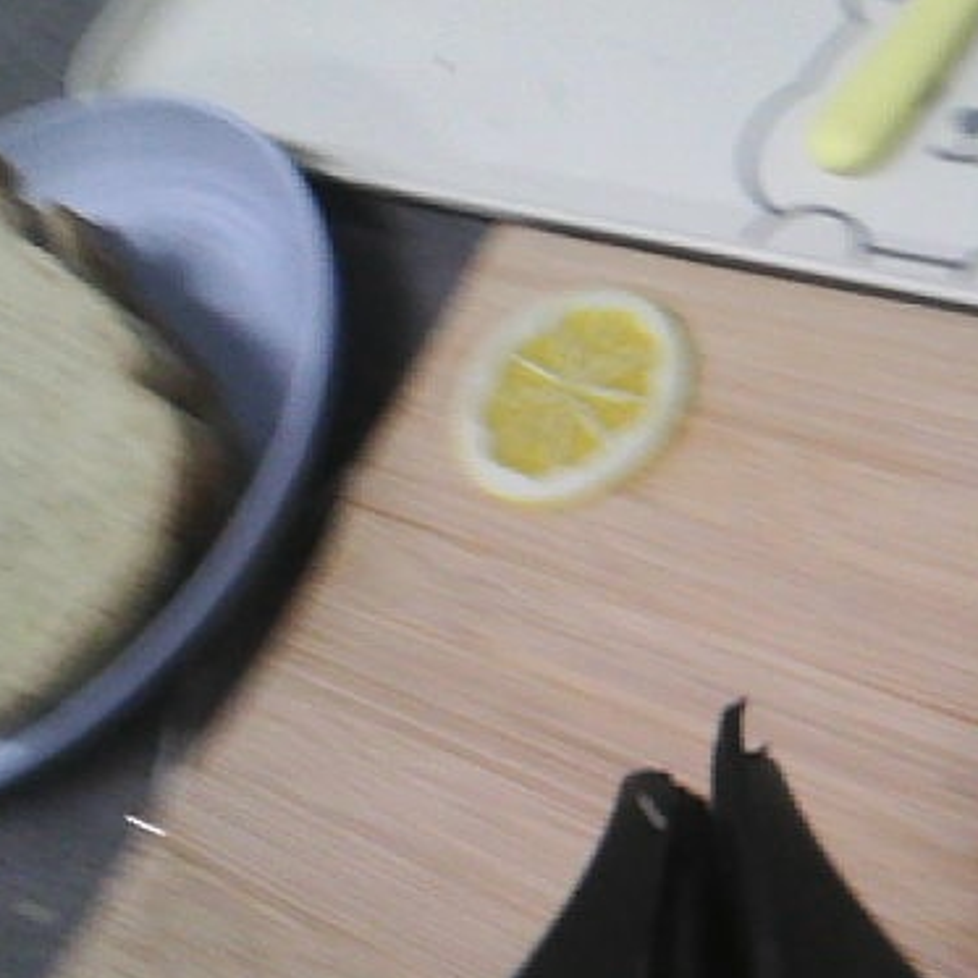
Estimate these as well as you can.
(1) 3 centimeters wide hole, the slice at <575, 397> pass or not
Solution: no
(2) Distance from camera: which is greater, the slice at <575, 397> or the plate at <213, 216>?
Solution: the plate
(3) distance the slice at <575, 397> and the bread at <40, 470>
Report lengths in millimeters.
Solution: approx. 138 millimeters
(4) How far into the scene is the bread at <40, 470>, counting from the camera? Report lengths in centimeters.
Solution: approx. 32.5 centimeters
